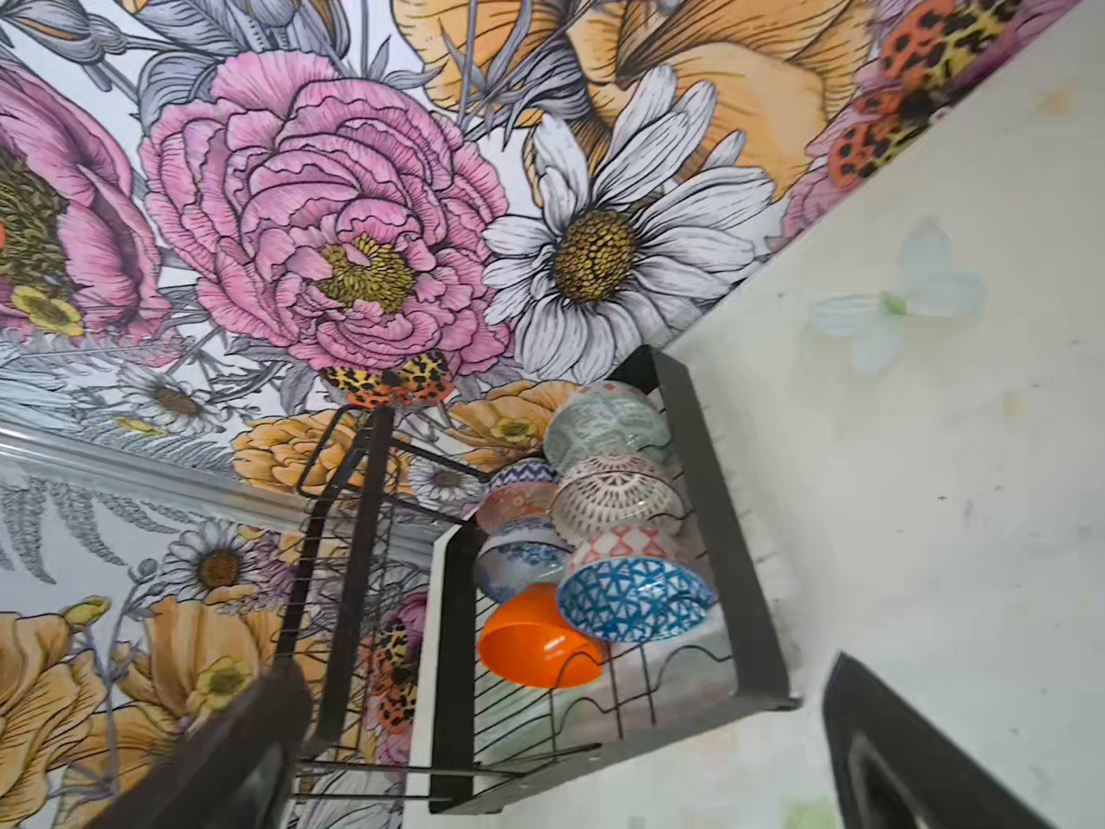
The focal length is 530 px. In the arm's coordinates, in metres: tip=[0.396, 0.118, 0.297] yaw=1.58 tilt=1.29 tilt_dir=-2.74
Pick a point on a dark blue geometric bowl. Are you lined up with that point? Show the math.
Dark blue geometric bowl: at (631, 597)
Where the gripper would land, going straight down: (1090, 754)
Offset right in the image ≈ -0.229 m
Offset up in the image ≈ 0.100 m
Image right, in the arm's axes = (cos(yaw), sin(yaw)) = (cos(1.58), sin(1.58)) = (-0.009, 1.000)
Image up, in the arm's axes = (-sin(yaw), cos(yaw)) = (-1.000, -0.009)
Move = offset right × image right + offset up × image up = -0.229 × (-0.009, 1.000) + 0.100 × (-1.000, -0.009) = (-0.098, -0.230) m
Target = tip + move = (0.396, 0.118) + (-0.098, -0.230) = (0.298, -0.112) m
Length of the move = √((-0.098)² + (-0.230)²) = 0.250 m
Lined up (within 0.02 m)? 0.250 ≥ 0.02, so no
